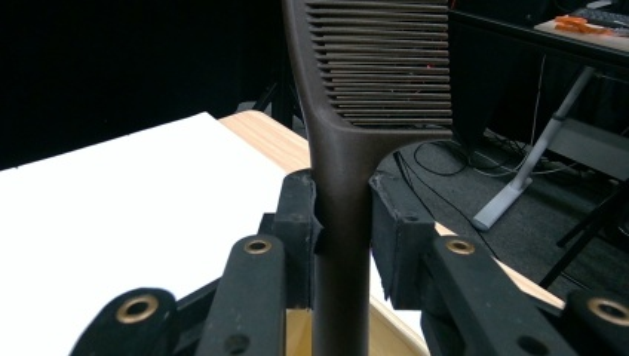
* **depth reading for the spot at (39, 223) (centimeters):** 31.5
* **true distance the spot at (101, 76) to the spot at (128, 67) (centimeters):** 6.9
* **depth reading for the spot at (128, 67) (centimeters):** 83.1
* **camera depth of the spot at (101, 76) (centimeters):** 79.1
* **dist the spot at (451, 149) to the spot at (405, 266) (centimeters):** 173.4
* **distance camera to the spot at (405, 266) (centimeters):** 7.3
